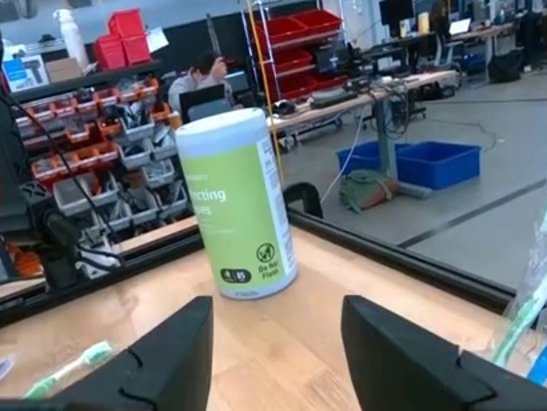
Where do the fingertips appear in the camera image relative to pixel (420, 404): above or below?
above
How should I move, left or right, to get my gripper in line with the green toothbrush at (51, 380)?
left
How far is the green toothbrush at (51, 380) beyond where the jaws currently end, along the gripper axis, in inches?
10.7
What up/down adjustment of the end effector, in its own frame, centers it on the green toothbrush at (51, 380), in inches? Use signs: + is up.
-9.6
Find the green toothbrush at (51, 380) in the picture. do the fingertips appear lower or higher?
higher
